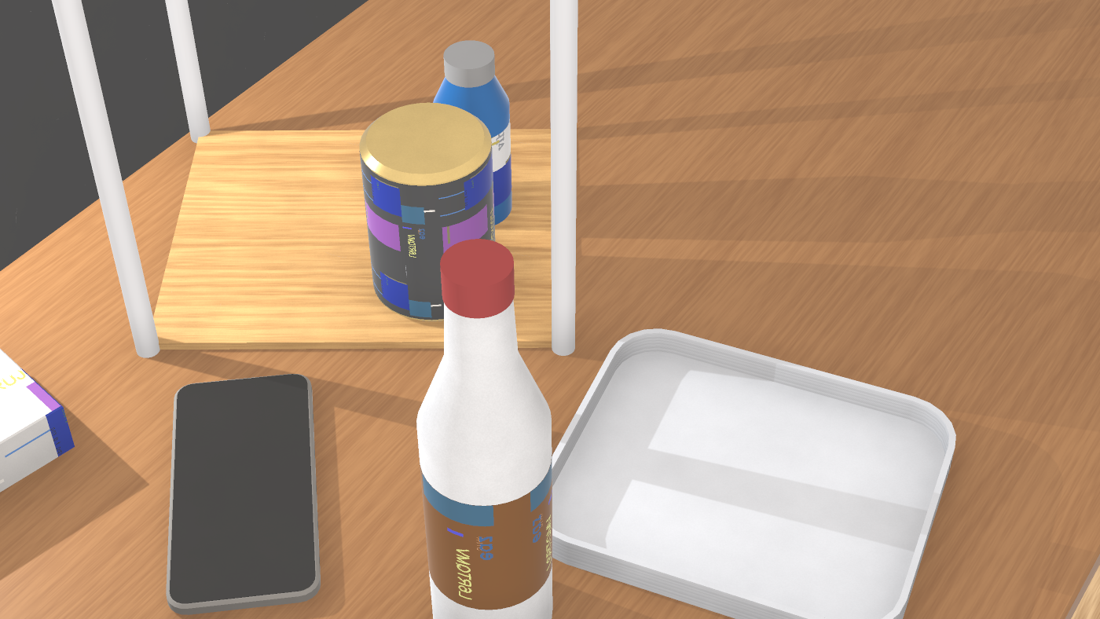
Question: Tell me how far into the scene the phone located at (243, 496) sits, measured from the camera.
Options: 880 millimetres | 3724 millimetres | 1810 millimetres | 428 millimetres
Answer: 880 millimetres

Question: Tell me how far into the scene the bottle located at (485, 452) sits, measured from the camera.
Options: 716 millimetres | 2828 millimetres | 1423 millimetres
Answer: 716 millimetres

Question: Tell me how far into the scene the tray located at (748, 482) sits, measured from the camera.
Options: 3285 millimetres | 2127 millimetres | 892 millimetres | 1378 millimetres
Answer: 892 millimetres

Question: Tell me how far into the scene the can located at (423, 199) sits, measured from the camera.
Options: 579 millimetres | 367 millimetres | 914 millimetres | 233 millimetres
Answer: 914 millimetres

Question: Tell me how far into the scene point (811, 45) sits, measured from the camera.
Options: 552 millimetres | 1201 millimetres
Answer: 1201 millimetres

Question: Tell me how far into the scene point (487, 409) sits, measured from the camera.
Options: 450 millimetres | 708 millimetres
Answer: 708 millimetres

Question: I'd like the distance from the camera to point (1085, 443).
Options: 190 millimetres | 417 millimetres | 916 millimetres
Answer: 916 millimetres

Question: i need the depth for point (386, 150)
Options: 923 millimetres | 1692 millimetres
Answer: 923 millimetres

